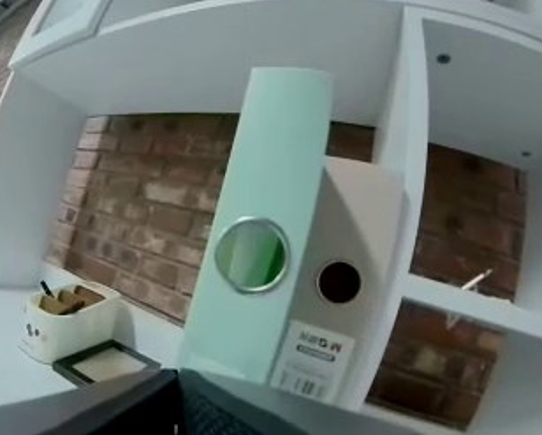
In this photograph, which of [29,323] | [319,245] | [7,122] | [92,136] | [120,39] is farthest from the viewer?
[92,136]

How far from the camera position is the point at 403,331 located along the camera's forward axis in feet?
1.451

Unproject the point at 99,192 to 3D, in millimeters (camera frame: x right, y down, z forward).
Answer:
(-453, -77, 613)

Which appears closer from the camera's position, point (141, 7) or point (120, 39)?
point (120, 39)

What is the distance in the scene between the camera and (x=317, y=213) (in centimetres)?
18.5

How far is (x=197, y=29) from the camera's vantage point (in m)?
0.302

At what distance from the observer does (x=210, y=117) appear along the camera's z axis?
0.594m

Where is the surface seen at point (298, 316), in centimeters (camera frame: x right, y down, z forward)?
(2.0, 6.3, 17.2)

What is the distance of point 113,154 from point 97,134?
4.47 inches

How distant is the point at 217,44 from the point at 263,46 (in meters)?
0.062

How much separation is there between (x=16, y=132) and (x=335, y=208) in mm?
651

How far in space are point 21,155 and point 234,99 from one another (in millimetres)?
492

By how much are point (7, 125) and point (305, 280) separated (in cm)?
65.2

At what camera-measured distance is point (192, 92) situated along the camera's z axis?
456 mm

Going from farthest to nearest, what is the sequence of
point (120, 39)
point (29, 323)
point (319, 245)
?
1. point (120, 39)
2. point (29, 323)
3. point (319, 245)

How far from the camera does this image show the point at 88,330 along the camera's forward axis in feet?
1.078

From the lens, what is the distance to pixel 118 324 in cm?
42.7

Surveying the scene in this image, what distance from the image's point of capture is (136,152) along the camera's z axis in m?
0.615

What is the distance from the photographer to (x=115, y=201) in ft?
1.957

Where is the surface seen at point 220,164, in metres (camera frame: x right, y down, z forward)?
(-0.103, -0.114, 0.563)

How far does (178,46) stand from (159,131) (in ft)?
1.045

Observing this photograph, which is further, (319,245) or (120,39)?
(120,39)

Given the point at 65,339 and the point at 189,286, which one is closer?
the point at 65,339
